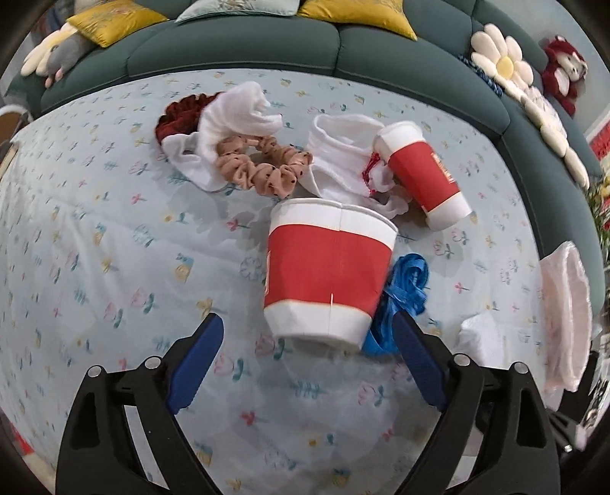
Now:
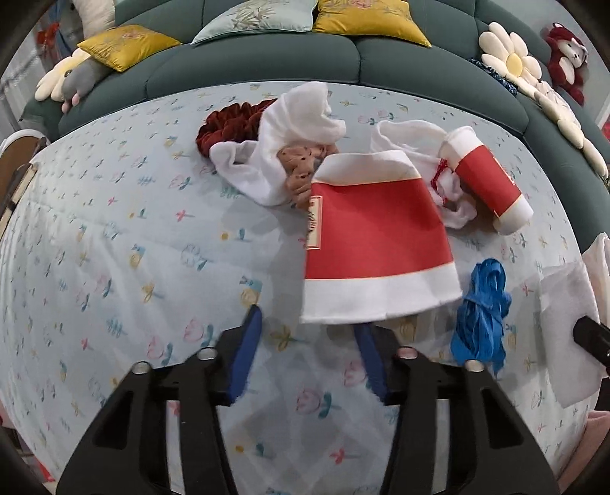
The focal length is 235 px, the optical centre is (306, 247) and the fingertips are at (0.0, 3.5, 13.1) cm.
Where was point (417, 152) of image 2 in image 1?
[350, 145]
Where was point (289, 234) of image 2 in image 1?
[222, 217]
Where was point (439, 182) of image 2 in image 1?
[370, 174]
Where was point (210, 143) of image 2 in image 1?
[164, 135]
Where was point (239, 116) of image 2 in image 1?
[193, 108]
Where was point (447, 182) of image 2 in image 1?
[377, 175]
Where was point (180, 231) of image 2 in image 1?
[134, 213]
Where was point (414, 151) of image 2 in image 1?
[350, 144]
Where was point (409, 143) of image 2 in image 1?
[348, 136]
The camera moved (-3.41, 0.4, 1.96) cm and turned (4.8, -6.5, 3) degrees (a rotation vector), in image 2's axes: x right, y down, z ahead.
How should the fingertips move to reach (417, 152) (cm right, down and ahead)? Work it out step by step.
In image 1: (350, 145)
Lens distortion: too large to triangulate
Depth ≈ 15.9 cm
Right of the camera ≈ 8.7 cm
Down from the camera ≈ -7.4 cm
Offset = (right, down, depth) - fingertips = (8.7, -7.4, 15.9) - (0.0, 3.5, 13.1) = (8.7, -10.9, 2.8) cm
Would closing now pinch that exact spot? no
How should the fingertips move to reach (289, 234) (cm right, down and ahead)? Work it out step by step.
In image 1: (222, 217)
Lens distortion: too large to triangulate
Depth ≈ 15.6 cm
Right of the camera = (x - centre x) × depth / focal length = (289 - 306) × 15.6 / 235 = -1.1 cm
Down from the camera = (y - centre y) × depth / focal length = (234 - 247) × 15.6 / 235 = -0.9 cm
Offset = (right, down, depth) - fingertips = (-1.1, -0.9, 15.6) - (0.0, 3.5, 13.1) = (-1.1, -4.4, 2.5) cm
Would closing now pinch that exact spot? no
